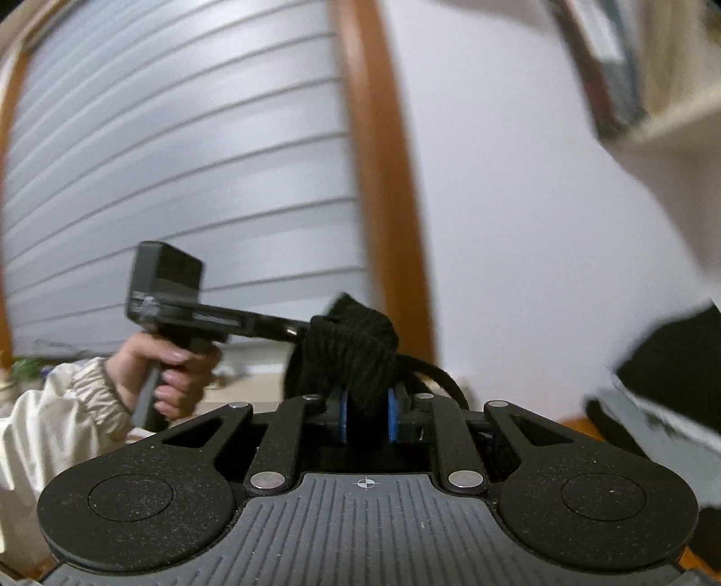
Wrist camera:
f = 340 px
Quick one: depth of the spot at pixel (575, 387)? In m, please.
~0.476 m.
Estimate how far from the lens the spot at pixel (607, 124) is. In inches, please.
~15.1 in.
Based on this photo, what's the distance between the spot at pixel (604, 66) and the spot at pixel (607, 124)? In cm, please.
~9.9 cm.
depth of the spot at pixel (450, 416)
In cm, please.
~8.9 cm.
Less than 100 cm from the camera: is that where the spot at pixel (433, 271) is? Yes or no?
Yes.
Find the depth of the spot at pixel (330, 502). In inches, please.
~2.2 in.
